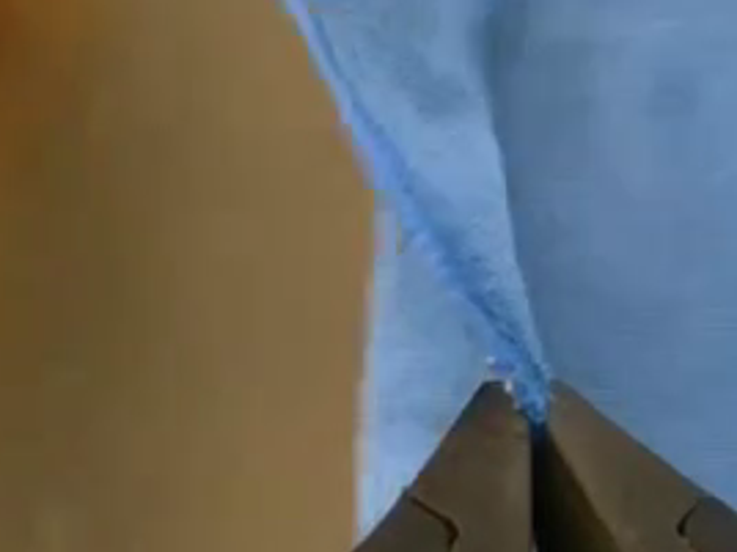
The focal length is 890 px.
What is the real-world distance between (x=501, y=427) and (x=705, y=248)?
0.410 ft

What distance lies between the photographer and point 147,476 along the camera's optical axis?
0.205 meters

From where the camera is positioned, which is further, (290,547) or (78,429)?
(78,429)

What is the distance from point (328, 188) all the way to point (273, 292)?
0.104ft

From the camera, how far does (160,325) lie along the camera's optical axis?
0.731 ft

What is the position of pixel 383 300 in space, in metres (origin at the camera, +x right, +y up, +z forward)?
(0.004, -0.006, 0.213)

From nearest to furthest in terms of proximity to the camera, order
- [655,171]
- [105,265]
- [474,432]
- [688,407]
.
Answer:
[474,432]
[688,407]
[655,171]
[105,265]

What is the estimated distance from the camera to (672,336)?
189mm

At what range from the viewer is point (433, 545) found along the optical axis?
66mm

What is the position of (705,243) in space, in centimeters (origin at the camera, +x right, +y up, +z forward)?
(7.7, 0.7, 19.7)

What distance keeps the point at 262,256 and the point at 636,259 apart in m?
0.091

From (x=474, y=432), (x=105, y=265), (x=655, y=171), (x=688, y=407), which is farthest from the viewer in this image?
(x=105, y=265)

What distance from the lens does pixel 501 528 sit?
0.068 metres

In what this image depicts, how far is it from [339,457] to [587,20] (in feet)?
0.421

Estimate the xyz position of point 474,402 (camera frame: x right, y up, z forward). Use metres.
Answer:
(0.012, -0.014, 0.099)

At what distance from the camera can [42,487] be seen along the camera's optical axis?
8.26 inches

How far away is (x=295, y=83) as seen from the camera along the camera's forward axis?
0.821ft

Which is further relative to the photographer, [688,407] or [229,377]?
[229,377]

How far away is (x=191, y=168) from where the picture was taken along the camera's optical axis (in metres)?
0.244

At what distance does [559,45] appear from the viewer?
0.748 feet

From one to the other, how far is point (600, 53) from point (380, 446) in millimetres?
114

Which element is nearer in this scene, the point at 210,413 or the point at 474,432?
the point at 474,432

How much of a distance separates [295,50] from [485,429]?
7.36 inches
